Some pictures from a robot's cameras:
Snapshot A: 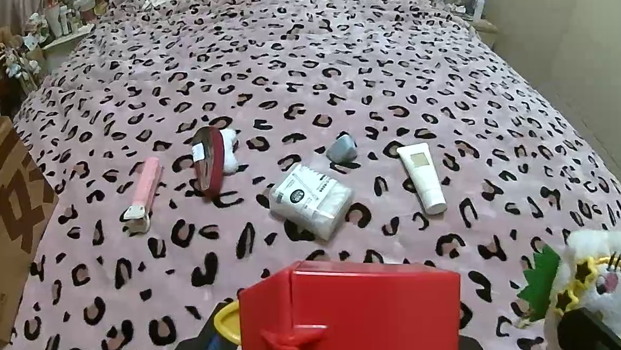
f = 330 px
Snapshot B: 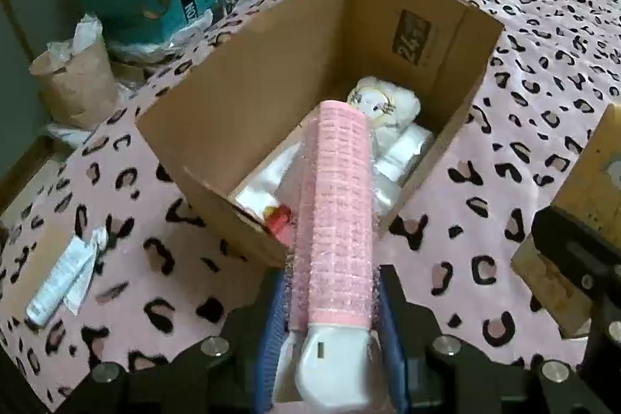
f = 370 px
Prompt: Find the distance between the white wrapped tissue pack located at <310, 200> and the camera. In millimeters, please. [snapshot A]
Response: 352 millimetres

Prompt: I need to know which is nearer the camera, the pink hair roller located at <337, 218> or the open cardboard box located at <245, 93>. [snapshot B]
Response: the pink hair roller

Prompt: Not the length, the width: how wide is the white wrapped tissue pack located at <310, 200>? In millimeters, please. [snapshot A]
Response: 81 millimetres

